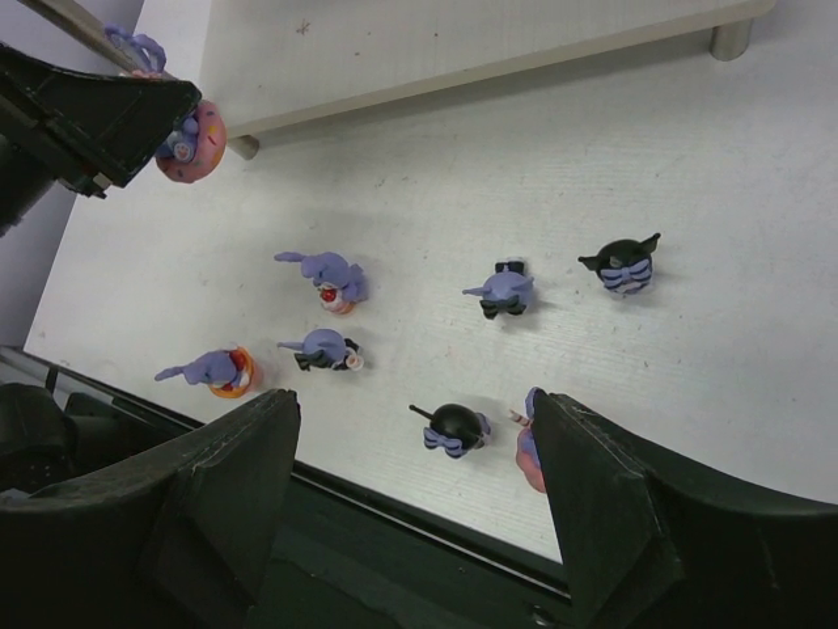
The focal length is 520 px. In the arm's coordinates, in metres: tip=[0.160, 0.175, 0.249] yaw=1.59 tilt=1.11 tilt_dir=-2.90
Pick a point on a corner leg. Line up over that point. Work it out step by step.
Corner leg: pixel (731, 38)
Where the gripper would land: (551, 399)
Error right in the picture ≈ 0.139 m
Error up in the picture ≈ 0.249 m
Picture right, in the arm's axes = (cos(yaw), sin(yaw)) = (cos(1.59), sin(1.59)) = (-0.019, 1.000)
Picture up, in the arm's axes = (-sin(yaw), cos(yaw)) = (-1.000, -0.019)
Move = error right × picture right + error up × picture up = 0.139 × (-0.019, 1.000) + 0.249 × (-1.000, -0.019) = (-0.252, 0.134) m
Goal = tip + move = (0.160, 0.175) + (-0.252, 0.134) = (-0.092, 0.309) m
Length of the move = √((-0.252)² + 0.134²) = 0.285 m
Lined up before moving (within 0.02 m)? 0.285 ≥ 0.02, so no
